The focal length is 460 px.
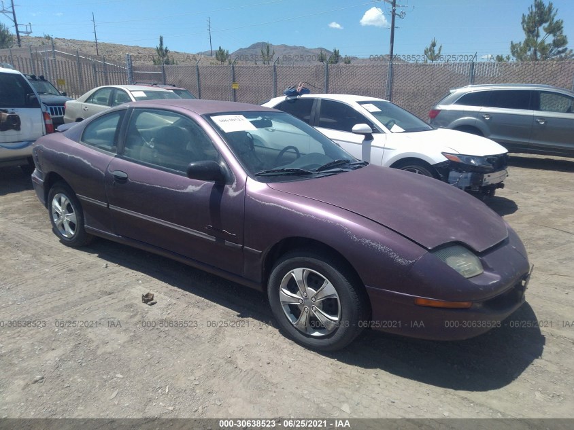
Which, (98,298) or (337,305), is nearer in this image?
(337,305)

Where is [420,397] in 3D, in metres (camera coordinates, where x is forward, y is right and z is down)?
(2.78, 0.81, 1.10)

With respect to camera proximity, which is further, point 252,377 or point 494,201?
point 494,201

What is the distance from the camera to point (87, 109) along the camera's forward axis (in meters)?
10.6

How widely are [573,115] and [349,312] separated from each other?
900 centimetres

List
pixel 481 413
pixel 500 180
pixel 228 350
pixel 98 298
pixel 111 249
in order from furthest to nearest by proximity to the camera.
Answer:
pixel 500 180 → pixel 111 249 → pixel 98 298 → pixel 228 350 → pixel 481 413

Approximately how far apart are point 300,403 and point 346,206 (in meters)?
1.30

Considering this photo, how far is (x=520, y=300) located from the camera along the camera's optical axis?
3.15 m

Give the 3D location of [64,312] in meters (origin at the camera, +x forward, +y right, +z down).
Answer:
(3.68, -1.77, 0.78)

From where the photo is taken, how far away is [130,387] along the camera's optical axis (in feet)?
9.27

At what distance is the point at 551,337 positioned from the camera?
3422mm

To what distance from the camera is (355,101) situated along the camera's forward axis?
23.1 ft

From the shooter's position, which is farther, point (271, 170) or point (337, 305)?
point (271, 170)

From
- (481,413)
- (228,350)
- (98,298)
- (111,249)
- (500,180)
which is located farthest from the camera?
(500,180)

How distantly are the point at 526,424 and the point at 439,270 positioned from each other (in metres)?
0.95

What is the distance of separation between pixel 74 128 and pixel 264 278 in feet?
9.95

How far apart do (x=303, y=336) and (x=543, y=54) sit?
28.1 metres

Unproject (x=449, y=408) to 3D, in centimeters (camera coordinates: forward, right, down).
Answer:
(268, 95, 113)

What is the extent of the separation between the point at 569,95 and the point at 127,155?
929 centimetres

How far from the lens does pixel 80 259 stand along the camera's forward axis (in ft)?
15.5

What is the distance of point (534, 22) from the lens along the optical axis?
25693 mm

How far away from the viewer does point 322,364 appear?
10.1 feet

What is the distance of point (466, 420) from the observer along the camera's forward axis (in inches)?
101
